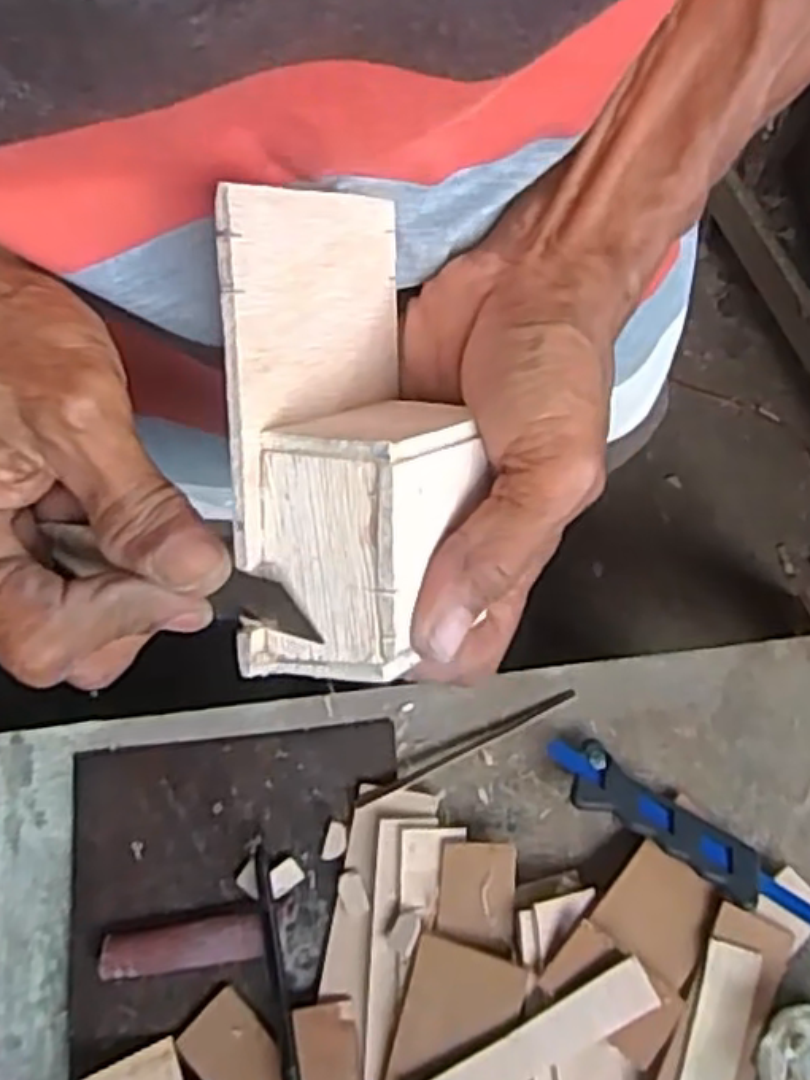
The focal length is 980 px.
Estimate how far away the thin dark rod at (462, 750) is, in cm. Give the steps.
Edges: (354, 806), (572, 689)
Actual size: about 14.7 cm
Apparent size = sqrt((572 - 354)^2 + (806 - 689)^2) = 247 px
Distance = focal length * actual size / apparent size = 980 * 14.7 / 247 = 58.3 cm
